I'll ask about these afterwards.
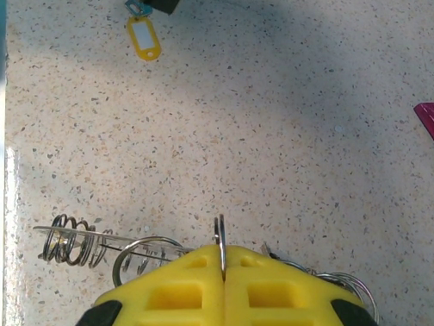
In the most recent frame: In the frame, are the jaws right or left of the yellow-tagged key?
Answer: right
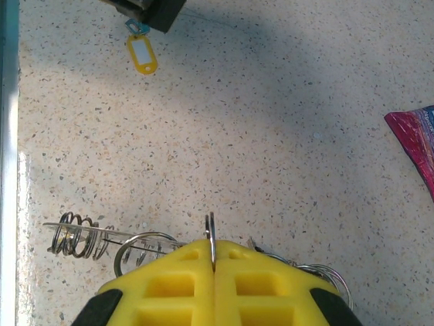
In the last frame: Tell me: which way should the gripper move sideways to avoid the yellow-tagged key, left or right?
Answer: right
